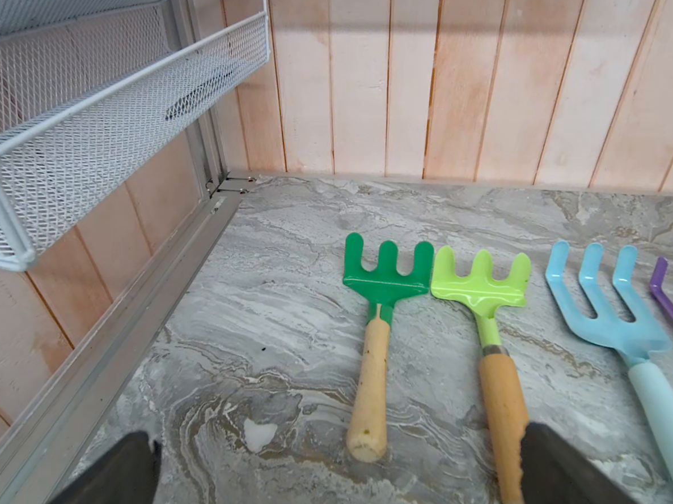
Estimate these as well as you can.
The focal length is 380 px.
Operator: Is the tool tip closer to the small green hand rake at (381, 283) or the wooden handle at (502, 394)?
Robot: the wooden handle
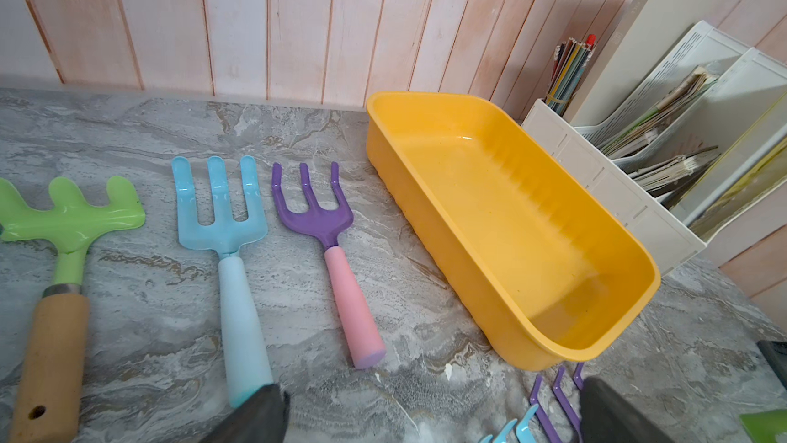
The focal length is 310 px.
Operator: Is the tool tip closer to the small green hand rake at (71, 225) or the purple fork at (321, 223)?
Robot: the purple fork
